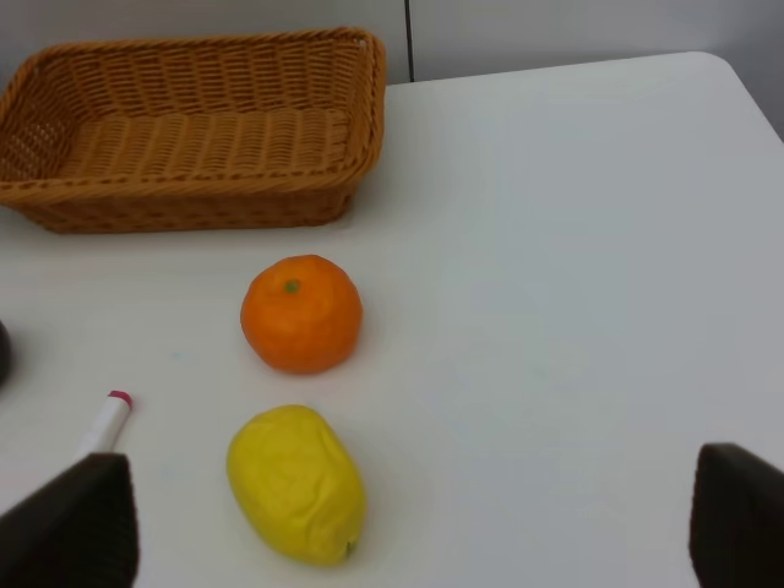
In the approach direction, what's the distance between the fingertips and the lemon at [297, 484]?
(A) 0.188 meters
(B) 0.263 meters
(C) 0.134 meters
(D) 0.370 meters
A
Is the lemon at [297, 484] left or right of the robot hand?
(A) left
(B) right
A
